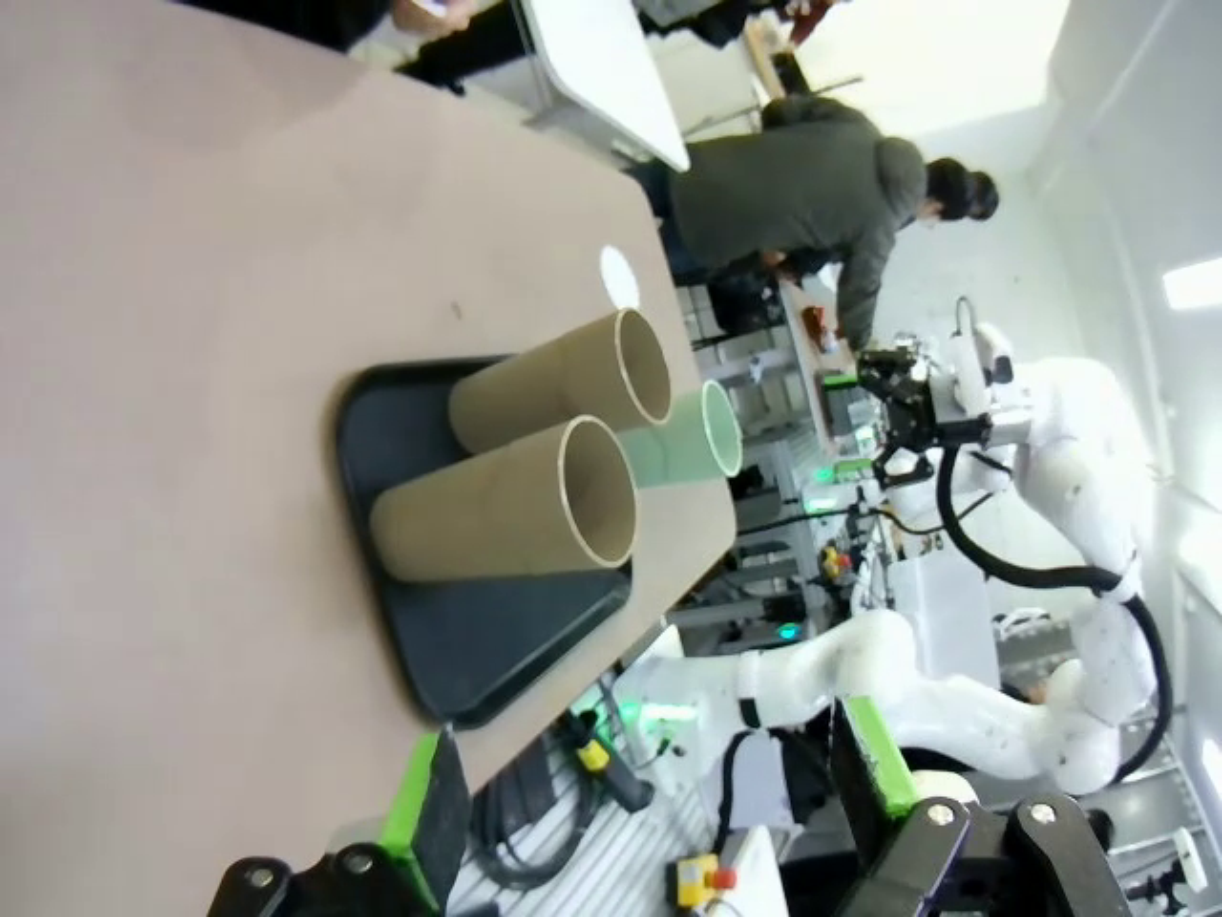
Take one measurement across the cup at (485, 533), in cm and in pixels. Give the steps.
True span ≈ 15.7 cm
Edge pixels: (388, 570), (631, 479)
Span in pixels = √((631 - 388)² + (570 - 479)²) = 259 px
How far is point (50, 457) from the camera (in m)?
0.25
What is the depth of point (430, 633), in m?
0.43
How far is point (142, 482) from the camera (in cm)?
29.8
